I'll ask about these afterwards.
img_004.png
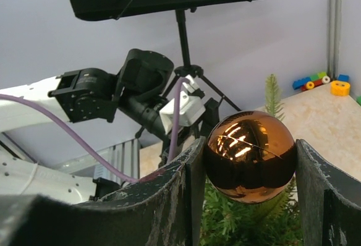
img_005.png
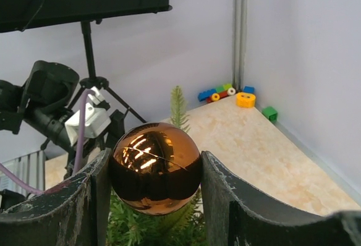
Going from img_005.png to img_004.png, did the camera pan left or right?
left
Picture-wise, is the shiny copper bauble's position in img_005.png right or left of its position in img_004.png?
left
